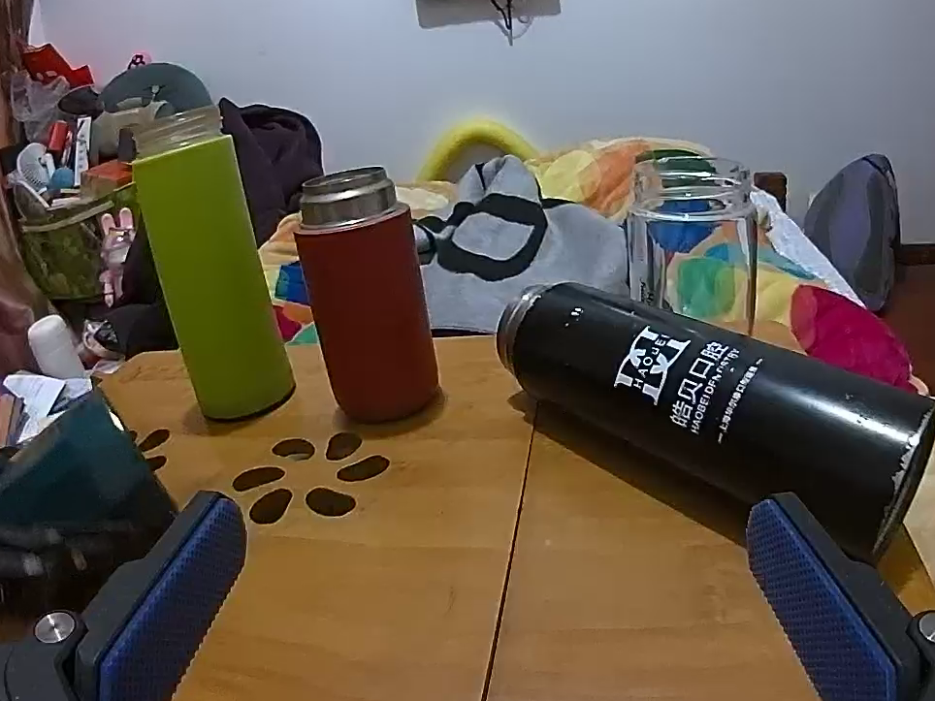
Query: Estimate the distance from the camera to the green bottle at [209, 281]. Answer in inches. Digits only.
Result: 12.2
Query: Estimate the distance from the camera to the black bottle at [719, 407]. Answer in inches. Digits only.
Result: 8.0
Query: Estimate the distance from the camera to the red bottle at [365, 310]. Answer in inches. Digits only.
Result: 11.6
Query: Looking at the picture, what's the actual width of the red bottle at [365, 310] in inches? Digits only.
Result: 2.3
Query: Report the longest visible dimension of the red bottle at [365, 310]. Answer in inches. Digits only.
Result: 5.2
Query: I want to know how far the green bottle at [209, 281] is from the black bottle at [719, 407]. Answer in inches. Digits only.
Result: 10.5
